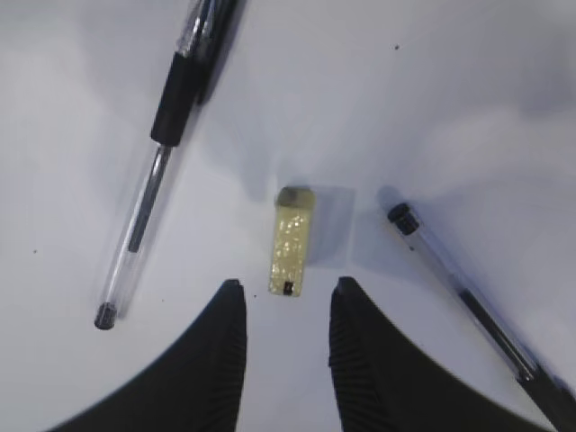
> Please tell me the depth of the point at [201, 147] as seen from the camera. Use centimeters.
About 15.9 centimeters
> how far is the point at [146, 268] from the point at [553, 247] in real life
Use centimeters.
About 15.2 centimeters
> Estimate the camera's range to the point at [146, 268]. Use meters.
About 0.178 meters
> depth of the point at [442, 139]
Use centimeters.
About 14.9 centimeters
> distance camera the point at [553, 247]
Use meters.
About 0.157 meters
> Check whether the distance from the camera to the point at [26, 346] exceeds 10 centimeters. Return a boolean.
True
